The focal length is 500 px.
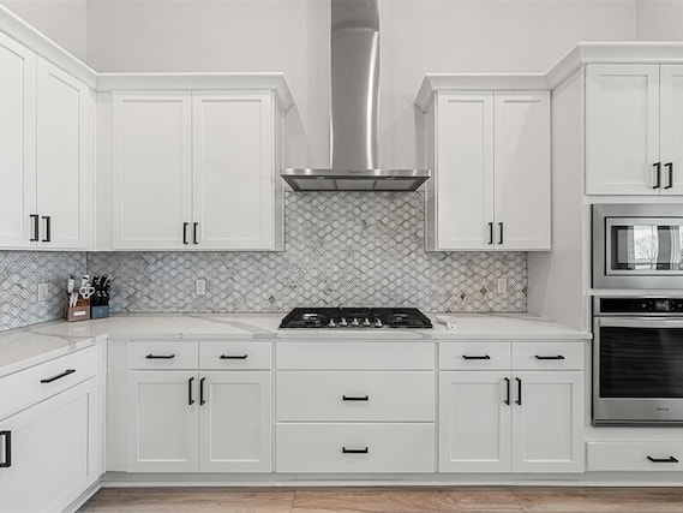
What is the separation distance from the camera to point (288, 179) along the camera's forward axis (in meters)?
2.89

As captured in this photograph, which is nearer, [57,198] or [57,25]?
[57,198]

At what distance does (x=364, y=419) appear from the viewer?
262 cm

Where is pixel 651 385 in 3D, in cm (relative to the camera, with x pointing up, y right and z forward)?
(-67, 162, 254)

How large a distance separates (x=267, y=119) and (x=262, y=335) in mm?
1260

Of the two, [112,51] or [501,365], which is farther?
[112,51]

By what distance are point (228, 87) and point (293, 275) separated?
1244 mm

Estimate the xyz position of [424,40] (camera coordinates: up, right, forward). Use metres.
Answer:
(1.47, 0.56, 3.35)

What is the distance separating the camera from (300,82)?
337 centimetres

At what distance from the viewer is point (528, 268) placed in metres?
3.30

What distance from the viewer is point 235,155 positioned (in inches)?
116

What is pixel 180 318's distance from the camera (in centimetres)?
313

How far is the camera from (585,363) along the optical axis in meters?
2.57

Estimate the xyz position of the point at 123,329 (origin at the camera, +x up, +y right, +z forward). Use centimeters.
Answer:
(-40, -119, 274)

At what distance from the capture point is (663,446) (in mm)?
2551

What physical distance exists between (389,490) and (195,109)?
2410mm

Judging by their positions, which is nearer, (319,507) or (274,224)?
(319,507)

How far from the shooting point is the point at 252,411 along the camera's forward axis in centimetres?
263

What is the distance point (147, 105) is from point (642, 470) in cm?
342

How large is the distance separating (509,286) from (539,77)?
1.33 m

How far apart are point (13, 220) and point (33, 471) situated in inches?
42.9
